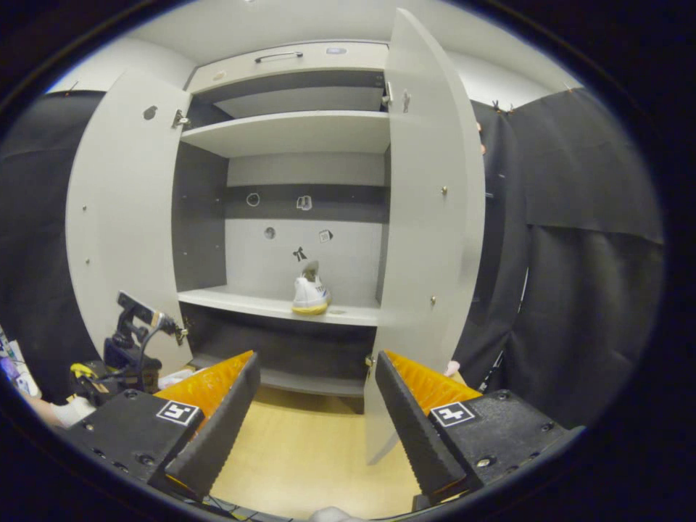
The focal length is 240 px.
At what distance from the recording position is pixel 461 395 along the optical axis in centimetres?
8.4

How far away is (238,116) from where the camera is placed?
0.549 meters

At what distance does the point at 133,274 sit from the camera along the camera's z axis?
0.287 meters

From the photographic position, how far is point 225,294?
52.1 centimetres

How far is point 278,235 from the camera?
0.666 meters

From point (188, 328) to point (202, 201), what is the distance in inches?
15.29

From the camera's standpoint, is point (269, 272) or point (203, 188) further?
point (269, 272)

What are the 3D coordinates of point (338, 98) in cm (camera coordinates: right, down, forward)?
(-0.4, -51.0, 49.1)

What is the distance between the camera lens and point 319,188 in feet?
2.092

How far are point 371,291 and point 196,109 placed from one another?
77.6cm

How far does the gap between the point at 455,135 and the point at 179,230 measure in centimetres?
56.4

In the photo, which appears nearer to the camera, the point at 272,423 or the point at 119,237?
the point at 119,237

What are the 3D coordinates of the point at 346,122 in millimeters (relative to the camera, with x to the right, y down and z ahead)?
(9, -322, 397)

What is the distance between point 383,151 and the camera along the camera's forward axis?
0.585 metres

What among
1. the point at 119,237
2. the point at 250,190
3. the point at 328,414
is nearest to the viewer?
the point at 119,237

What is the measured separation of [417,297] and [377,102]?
0.618m

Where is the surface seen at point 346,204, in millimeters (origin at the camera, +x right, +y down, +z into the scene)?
(0, -182, 645)

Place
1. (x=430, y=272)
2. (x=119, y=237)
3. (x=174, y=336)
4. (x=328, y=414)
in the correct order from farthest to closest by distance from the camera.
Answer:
(x=328, y=414) > (x=174, y=336) > (x=119, y=237) > (x=430, y=272)

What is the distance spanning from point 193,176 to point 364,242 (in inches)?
20.30

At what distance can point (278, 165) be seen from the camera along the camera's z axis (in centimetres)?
62.6

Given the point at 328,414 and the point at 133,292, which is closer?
the point at 133,292

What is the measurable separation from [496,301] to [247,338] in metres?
1.055

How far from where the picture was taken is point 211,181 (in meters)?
0.542
